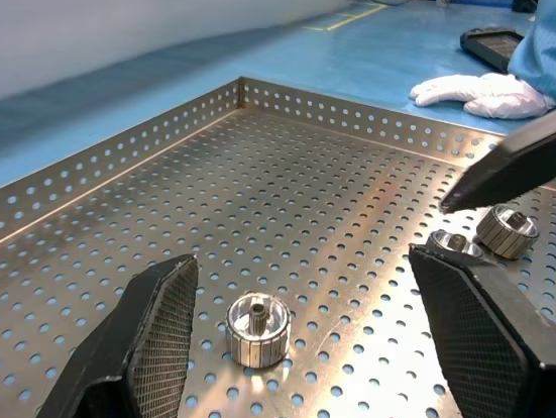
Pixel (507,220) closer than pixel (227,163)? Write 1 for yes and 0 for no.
1

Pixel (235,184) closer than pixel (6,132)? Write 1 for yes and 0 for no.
1

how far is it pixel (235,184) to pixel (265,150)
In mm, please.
about 72 millimetres

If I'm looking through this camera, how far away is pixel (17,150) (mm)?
about 422 millimetres

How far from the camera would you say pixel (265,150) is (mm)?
about 418 millimetres

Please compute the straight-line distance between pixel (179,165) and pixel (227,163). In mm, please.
about 48 millimetres

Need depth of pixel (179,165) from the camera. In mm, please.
about 390 millimetres

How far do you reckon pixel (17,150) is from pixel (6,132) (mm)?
about 56 millimetres

